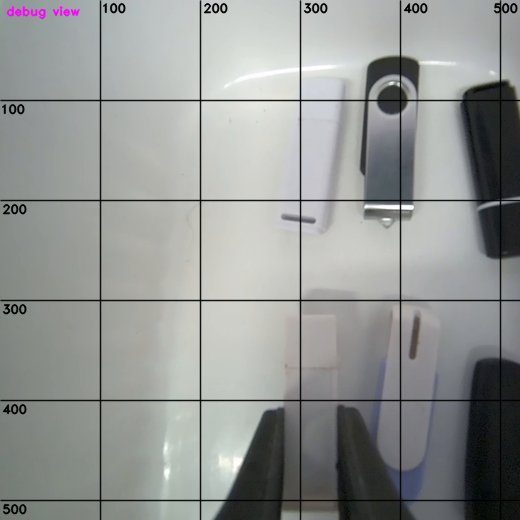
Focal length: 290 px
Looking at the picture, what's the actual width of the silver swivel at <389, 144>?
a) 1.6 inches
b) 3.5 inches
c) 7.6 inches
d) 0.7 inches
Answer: d
